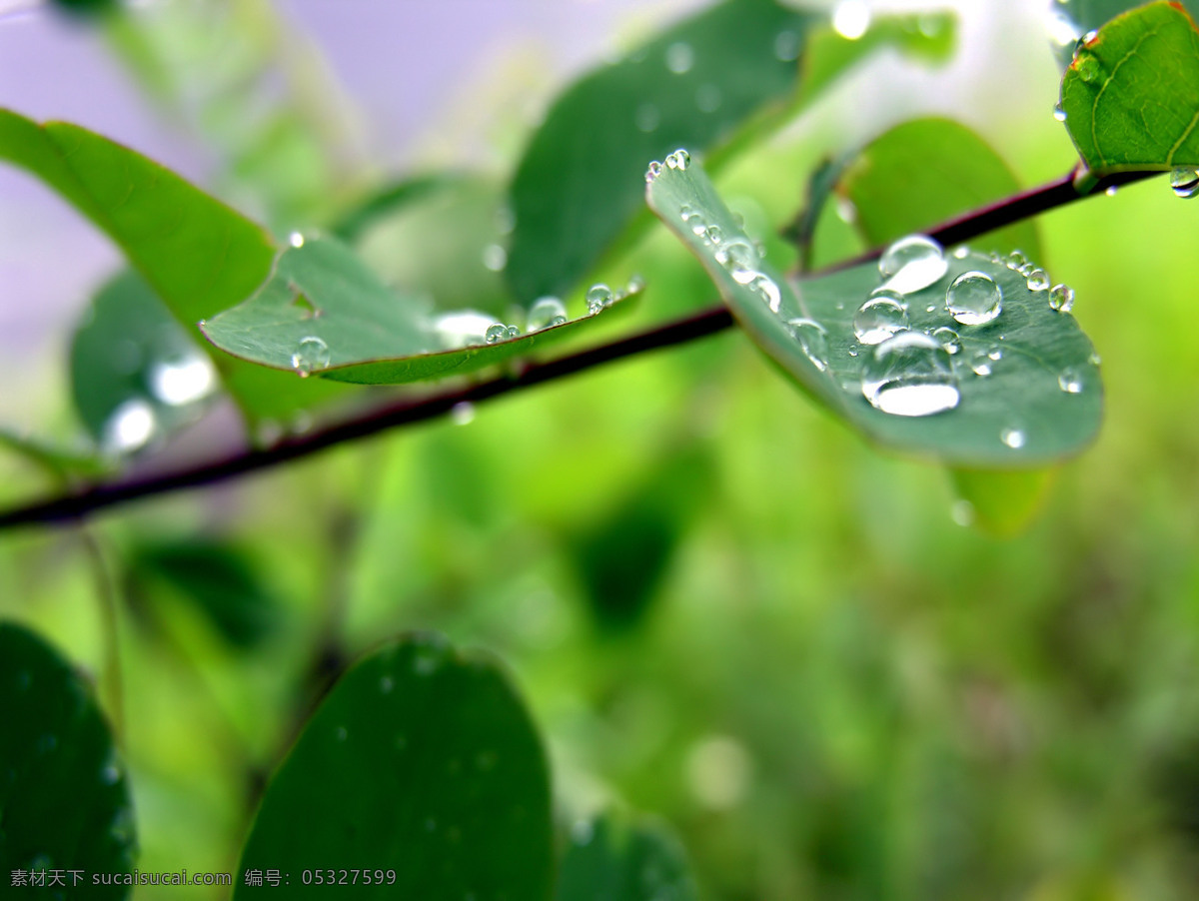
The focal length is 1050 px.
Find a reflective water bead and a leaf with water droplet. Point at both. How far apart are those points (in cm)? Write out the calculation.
Reflective water bead: pixel (910, 377), depth ≈ 5.4 cm
Leaf with water droplet: pixel (978, 396), depth ≈ 5.3 cm
Difference across the image ≈ 0.3 cm
Depth difference = 5.4 - 5.3 = 0.1 cm
Distance = √(difference across the image² + depth difference²) = √(0.3² + 0.1²) = 0.3 cm
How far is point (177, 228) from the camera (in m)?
0.074
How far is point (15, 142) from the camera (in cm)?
6.9
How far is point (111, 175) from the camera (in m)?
0.071
